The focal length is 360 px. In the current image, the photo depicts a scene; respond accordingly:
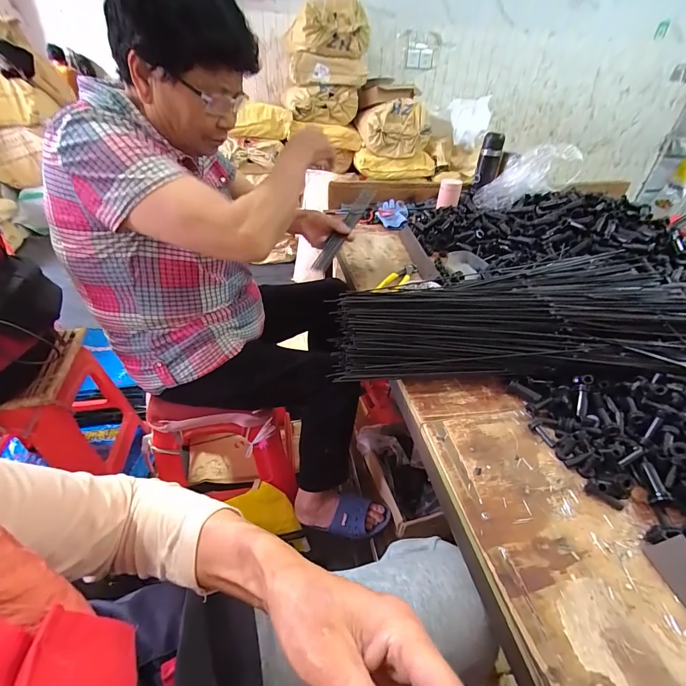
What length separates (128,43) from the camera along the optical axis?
51.6cm

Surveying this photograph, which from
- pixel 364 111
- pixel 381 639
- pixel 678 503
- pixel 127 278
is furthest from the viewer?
pixel 364 111

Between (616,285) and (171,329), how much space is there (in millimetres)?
804

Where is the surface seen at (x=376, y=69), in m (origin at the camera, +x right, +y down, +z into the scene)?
(0.212, -1.721, 2.237)

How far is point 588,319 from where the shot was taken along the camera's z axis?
1.715ft

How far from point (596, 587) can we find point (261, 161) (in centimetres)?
229.5

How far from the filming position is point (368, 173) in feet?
6.855

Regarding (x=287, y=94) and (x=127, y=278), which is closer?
(x=127, y=278)

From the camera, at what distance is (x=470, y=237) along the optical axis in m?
0.887

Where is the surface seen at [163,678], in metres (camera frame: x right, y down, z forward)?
(-0.165, 0.309, 0.328)

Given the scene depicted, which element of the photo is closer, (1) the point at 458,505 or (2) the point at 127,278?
(1) the point at 458,505

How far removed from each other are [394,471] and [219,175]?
2.944ft

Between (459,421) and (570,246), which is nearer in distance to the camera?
(459,421)

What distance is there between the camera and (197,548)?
0.288 m

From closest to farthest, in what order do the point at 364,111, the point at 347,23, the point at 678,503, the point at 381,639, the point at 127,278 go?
the point at 381,639
the point at 678,503
the point at 127,278
the point at 347,23
the point at 364,111

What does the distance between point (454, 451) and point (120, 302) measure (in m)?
0.641

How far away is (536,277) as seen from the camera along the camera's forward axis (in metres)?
0.617

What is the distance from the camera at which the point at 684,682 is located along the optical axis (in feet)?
0.927

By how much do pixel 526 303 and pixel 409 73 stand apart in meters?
2.384

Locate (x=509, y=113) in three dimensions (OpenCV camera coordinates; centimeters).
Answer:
(109.6, -150.8, 233.7)

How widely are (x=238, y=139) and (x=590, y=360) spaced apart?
2117 mm

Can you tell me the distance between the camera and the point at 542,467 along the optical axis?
17.06 inches

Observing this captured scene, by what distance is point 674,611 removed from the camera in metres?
0.320
